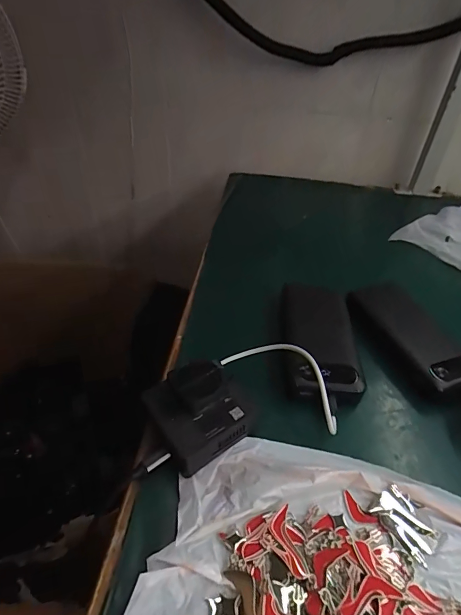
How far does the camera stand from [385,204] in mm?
757

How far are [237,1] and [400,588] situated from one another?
86.6 cm

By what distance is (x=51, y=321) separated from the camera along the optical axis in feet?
3.03

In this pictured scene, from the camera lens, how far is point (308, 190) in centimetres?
72.6

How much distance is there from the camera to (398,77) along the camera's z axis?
0.73m

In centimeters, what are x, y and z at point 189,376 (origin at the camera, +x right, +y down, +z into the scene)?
(-3.3, 5.7, 31.6)

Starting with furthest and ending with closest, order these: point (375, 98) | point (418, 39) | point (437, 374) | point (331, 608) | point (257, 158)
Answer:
point (257, 158)
point (375, 98)
point (418, 39)
point (437, 374)
point (331, 608)

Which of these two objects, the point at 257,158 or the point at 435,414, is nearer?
the point at 435,414

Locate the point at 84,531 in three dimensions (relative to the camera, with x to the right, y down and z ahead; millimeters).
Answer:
(-171, 263, 452)

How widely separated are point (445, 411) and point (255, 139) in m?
0.74

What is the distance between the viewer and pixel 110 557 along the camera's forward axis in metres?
0.26

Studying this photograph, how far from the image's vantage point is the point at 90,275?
34.16 inches

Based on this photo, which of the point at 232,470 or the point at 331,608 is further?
the point at 232,470

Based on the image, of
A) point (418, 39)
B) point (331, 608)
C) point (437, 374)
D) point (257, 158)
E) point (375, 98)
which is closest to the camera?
point (331, 608)

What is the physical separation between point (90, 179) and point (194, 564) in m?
0.84

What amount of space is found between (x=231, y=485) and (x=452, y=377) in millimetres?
231

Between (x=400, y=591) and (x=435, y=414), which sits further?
(x=435, y=414)

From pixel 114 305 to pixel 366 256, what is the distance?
0.58m

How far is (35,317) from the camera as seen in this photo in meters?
0.91

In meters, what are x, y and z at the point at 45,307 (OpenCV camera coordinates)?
(-0.435, -0.001, 0.904)

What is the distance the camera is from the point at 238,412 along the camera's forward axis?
1.018 ft

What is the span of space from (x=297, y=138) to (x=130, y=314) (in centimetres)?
57.0

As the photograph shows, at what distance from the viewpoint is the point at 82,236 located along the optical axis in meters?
1.06
